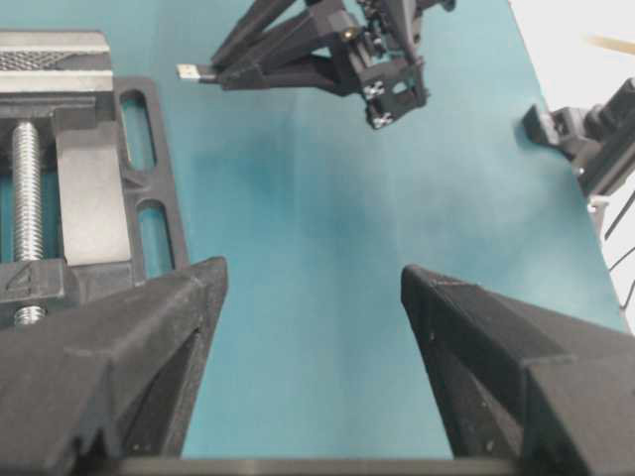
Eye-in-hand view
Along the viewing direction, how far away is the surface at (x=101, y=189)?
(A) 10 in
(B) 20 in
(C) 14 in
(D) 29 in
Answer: (C) 14 in
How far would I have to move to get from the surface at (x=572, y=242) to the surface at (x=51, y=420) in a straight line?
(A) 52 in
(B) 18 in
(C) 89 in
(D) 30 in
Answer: (B) 18 in
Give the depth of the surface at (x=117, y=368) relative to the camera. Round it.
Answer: 3 in
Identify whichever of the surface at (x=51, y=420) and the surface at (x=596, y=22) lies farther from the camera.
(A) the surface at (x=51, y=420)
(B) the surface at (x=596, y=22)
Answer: (B) the surface at (x=596, y=22)
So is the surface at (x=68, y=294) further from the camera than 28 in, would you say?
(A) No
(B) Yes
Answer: (A) No
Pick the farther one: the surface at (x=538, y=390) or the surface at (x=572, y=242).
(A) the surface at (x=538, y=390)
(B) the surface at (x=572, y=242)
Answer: (B) the surface at (x=572, y=242)
